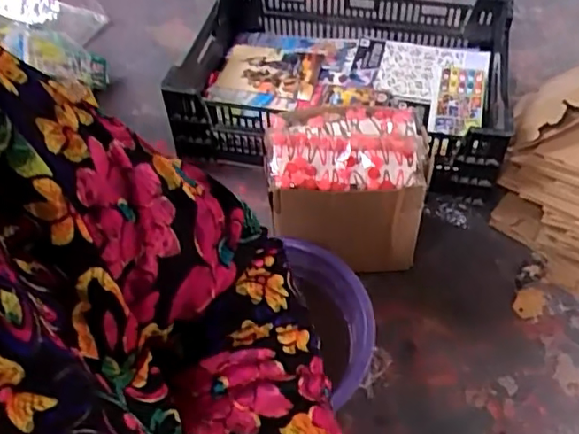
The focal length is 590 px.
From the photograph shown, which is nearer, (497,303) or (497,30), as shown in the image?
(497,303)

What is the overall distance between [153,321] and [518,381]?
2.463 ft

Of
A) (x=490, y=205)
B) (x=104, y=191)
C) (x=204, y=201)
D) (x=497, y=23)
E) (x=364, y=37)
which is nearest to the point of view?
(x=104, y=191)

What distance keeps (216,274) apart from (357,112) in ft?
2.239

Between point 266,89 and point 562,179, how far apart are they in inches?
24.41

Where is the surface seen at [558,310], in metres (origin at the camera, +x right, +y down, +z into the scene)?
(0.424, 0.147, 0.932)

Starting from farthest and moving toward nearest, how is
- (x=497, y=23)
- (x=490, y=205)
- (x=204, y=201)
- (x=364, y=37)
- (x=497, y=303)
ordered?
(x=364, y=37) → (x=497, y=23) → (x=490, y=205) → (x=497, y=303) → (x=204, y=201)

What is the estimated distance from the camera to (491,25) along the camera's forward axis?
3.928ft

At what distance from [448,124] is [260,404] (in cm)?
96.3

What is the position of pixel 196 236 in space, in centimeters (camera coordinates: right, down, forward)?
(-4.4, 0.9, 28.0)

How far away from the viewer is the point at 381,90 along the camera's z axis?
1.198m

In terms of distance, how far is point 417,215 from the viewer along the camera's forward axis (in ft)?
2.908

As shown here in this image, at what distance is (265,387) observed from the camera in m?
0.269

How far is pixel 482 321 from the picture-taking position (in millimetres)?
939

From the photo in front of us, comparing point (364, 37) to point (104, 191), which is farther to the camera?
point (364, 37)

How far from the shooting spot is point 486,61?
1213mm

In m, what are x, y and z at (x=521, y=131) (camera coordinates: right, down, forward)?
(0.385, -0.142, 0.977)

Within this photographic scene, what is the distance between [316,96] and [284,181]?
1.443ft

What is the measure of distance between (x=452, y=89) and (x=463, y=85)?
2.1 centimetres

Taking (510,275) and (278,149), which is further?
(510,275)

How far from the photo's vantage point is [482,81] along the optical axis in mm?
1143

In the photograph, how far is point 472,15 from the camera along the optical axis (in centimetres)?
117.4

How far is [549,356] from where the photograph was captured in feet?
2.960
